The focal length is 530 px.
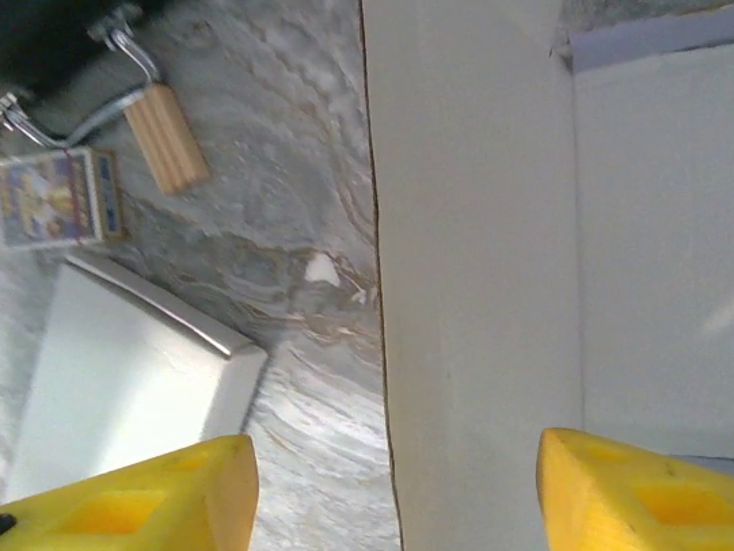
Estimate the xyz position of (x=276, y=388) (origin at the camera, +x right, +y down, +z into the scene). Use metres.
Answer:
(-0.055, 0.069, 0.330)

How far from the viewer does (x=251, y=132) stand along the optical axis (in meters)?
0.311

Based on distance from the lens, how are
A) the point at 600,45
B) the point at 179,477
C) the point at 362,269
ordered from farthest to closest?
the point at 362,269 → the point at 600,45 → the point at 179,477

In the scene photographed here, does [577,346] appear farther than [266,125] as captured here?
No

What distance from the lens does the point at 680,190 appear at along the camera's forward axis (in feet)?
0.775

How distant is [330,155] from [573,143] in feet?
0.422

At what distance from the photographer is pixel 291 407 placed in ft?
1.077

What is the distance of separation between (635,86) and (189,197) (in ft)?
0.843

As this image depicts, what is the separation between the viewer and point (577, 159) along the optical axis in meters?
0.250

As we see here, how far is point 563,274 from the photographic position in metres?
0.232

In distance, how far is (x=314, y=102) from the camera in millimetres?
294

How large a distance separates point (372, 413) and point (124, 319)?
0.520 ft

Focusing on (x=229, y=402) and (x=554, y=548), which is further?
(x=229, y=402)

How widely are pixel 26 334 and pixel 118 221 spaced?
5.06 inches

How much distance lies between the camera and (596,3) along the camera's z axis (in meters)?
0.237

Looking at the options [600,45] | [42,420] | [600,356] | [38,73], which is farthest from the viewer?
[42,420]

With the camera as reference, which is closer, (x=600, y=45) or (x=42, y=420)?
(x=600, y=45)

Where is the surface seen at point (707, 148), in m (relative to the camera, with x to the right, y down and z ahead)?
(0.155, -0.058, 0.230)

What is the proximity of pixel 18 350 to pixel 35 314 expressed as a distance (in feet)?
0.118

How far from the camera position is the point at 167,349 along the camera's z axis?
0.315 metres

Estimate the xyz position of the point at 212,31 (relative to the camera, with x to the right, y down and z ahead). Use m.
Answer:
(-0.091, -0.144, 0.310)

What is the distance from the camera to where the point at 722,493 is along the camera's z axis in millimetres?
66

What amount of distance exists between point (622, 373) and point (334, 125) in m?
0.198
